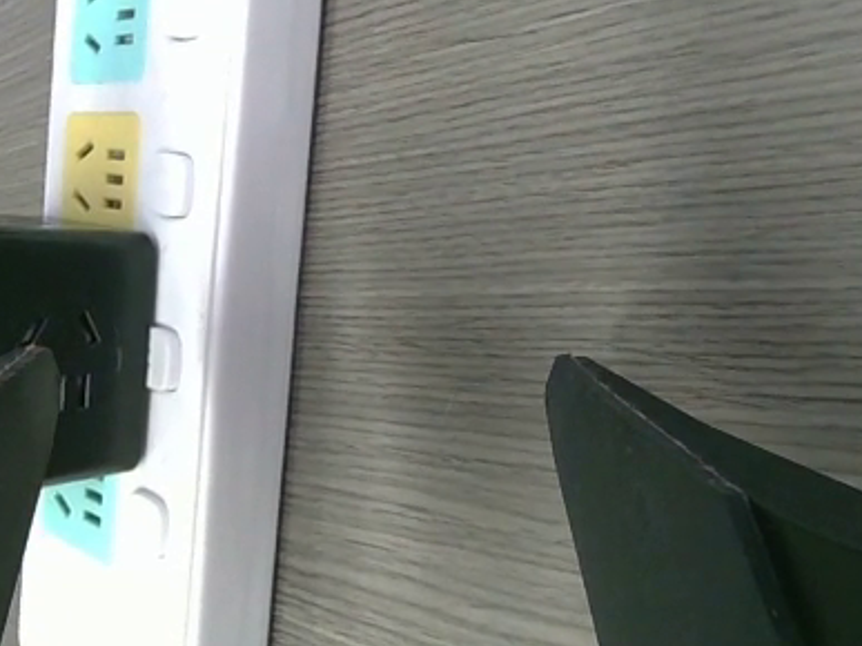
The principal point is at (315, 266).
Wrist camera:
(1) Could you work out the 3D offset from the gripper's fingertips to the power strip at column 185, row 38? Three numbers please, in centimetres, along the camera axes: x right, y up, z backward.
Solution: -2.8, 7.1, -5.6
